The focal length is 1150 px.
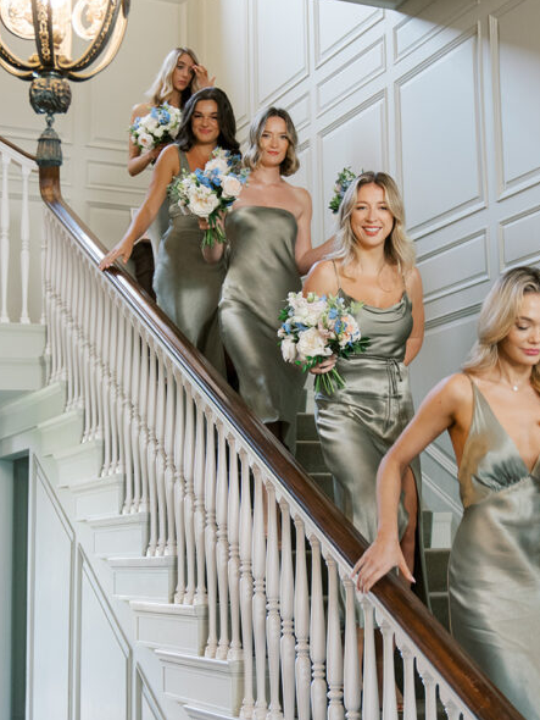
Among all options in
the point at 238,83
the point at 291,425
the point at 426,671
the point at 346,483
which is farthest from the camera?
the point at 238,83

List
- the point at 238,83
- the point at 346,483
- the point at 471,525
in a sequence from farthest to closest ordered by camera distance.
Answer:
1. the point at 238,83
2. the point at 346,483
3. the point at 471,525

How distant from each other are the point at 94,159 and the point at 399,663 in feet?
21.7

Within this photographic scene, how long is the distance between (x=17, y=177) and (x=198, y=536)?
5.51m

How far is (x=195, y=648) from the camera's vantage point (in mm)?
4344

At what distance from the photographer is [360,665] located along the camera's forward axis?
143 inches

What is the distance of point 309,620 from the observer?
12.2 ft

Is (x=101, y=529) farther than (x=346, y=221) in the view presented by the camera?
Yes

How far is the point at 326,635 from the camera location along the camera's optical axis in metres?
3.67

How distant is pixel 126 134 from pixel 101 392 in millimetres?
4681

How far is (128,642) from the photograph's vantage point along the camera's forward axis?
529cm

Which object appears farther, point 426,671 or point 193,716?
point 193,716

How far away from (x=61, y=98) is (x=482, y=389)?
4.80 ft

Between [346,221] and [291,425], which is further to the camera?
[291,425]

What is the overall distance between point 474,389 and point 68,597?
365cm

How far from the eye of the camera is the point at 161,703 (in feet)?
15.9

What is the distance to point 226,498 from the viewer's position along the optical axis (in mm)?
4182

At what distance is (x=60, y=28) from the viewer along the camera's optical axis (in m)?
3.21

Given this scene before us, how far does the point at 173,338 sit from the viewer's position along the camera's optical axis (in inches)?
176

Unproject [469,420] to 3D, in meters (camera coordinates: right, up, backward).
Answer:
(0.59, -0.18, -3.33)

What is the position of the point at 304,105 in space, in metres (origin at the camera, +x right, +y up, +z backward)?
(0.24, 1.75, -8.10)

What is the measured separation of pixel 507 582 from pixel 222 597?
4.02ft

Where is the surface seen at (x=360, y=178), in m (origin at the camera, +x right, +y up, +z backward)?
(0.33, 0.65, -4.18)
